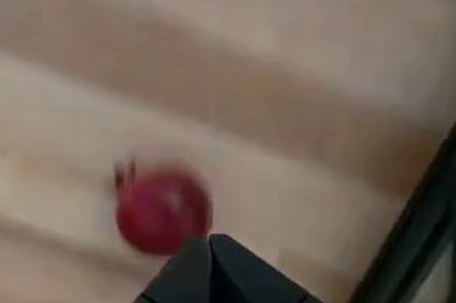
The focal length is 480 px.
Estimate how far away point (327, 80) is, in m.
0.246
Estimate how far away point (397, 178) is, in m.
0.259
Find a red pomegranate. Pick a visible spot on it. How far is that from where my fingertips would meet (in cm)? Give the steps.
Where the fingertips would meet: pixel (216, 251), depth ≈ 10.9 cm
Red pomegranate: pixel (165, 207), depth ≈ 23.3 cm
Ahead = object depth - fingertip depth = 23.3 - 10.9 = 12.4 cm
Right of the fingertips ≈ -1.3 cm
Down from the fingertips ≈ 0.0 cm
Straight-line distance = √(ahead² + right² + down²) = √(12.4² + (-1.3)² + 0.0²) = 12.5 cm
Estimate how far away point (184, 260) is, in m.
0.089
